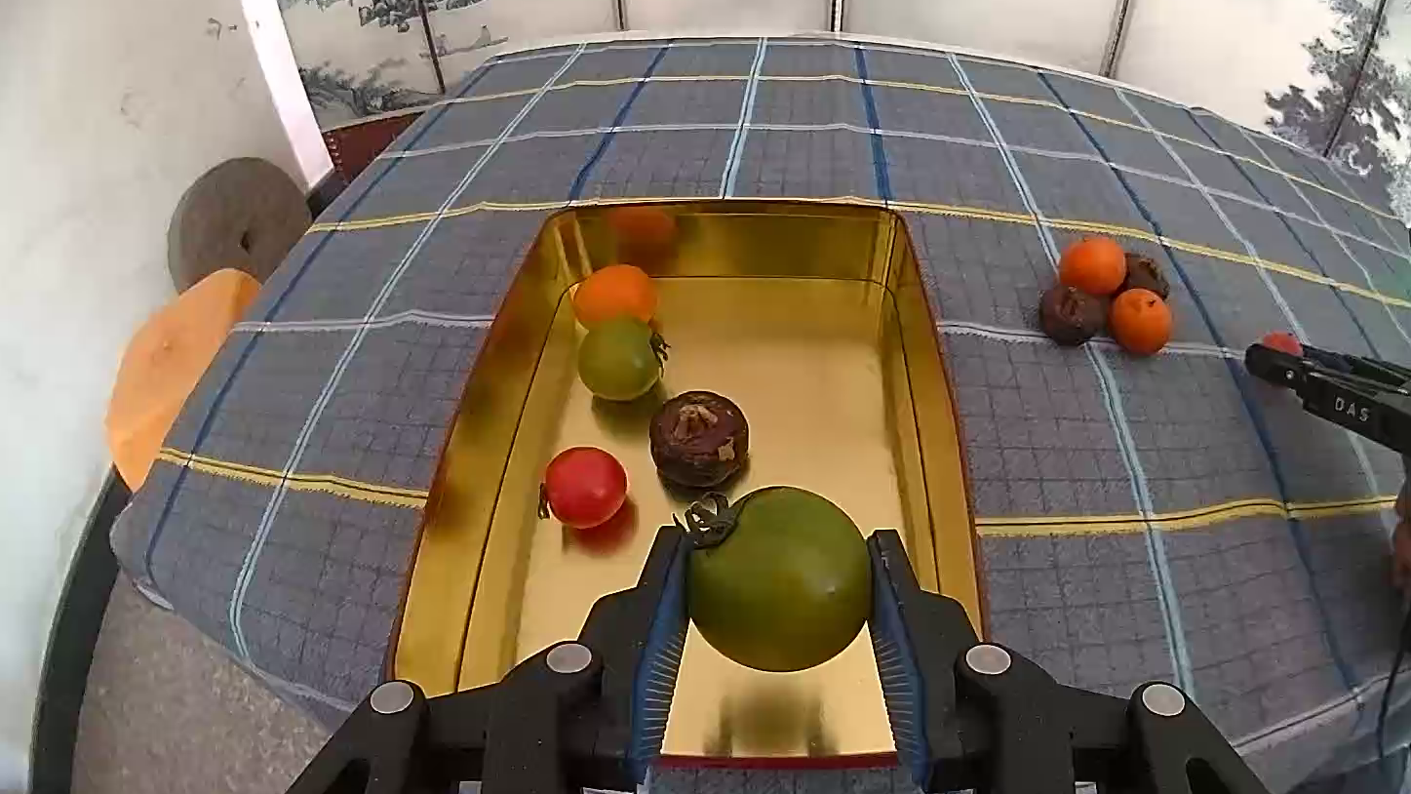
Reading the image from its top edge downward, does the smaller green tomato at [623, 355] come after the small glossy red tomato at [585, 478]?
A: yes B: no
B
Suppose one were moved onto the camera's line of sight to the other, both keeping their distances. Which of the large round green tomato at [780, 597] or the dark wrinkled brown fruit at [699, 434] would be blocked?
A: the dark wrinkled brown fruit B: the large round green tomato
A
